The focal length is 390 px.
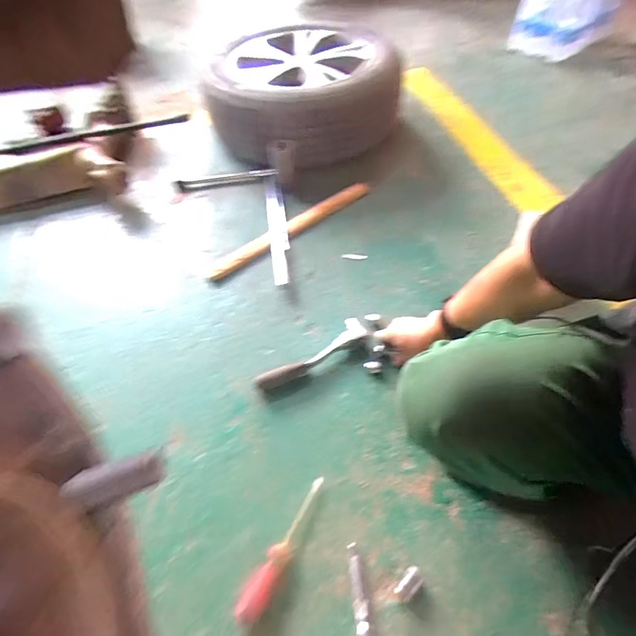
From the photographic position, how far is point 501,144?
1226 millimetres

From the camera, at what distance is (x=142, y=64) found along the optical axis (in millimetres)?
1958

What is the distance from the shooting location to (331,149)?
111.4 cm

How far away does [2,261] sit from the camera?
0.977 meters

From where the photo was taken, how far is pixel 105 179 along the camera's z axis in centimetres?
100.4

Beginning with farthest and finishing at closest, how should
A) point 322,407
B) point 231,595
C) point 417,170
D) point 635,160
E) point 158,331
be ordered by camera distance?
point 417,170 > point 158,331 > point 322,407 > point 231,595 > point 635,160

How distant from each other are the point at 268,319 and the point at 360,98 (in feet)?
2.199

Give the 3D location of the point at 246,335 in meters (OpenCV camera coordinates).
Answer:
(-0.151, 0.038, 0.822)

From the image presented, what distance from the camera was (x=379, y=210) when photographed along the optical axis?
3.402ft

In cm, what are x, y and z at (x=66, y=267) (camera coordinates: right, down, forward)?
(-67.2, -13.6, 103.5)

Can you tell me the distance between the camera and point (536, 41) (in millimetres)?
1518

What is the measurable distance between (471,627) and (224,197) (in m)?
1.061

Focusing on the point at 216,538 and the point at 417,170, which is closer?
the point at 216,538

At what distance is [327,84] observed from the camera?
108.4 centimetres

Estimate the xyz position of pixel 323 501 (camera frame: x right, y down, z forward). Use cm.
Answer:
(0.9, 29.7, 62.9)

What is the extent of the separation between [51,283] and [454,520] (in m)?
1.074

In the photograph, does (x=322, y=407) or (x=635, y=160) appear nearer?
(x=635, y=160)

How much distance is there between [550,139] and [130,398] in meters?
1.412

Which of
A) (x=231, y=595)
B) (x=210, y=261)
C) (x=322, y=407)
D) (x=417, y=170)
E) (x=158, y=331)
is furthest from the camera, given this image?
(x=417, y=170)

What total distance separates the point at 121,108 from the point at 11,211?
46.8cm

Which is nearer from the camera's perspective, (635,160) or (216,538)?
(635,160)

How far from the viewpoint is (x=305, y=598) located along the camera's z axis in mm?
561

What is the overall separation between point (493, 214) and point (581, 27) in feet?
3.931
